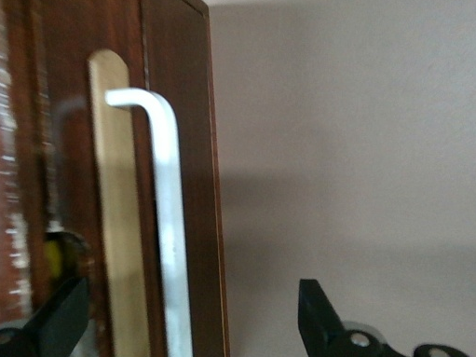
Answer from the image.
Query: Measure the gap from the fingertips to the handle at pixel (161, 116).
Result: Approximately 8.5 centimeters.
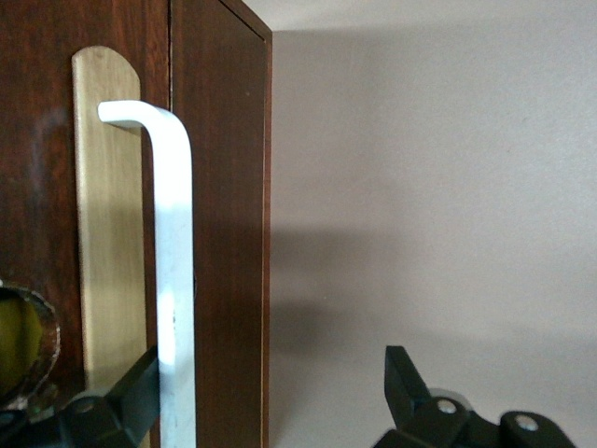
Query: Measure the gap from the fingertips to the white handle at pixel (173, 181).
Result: Approximately 9.4 centimeters.
